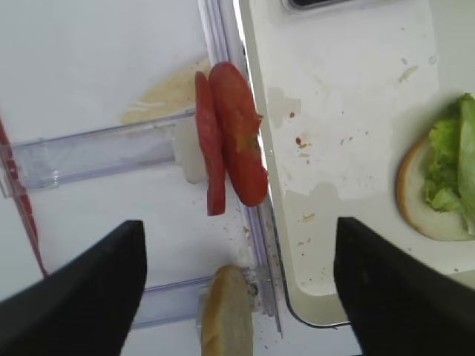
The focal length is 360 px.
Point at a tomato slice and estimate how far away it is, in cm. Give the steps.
Location: (210, 136)
Edges: (201, 72), (220, 213)
Size in the image = √((220 − 201)² + (213 − 72)²) = 142 px
Physical size ≈ 9.0 cm
Depth = focal length × physical size / size in the image = 360 × 9.0 / 142 = 22.8 cm
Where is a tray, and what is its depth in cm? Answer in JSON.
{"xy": [352, 79], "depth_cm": 25.2}
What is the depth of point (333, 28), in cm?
24.4
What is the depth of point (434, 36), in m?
0.24
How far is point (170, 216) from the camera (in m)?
0.28
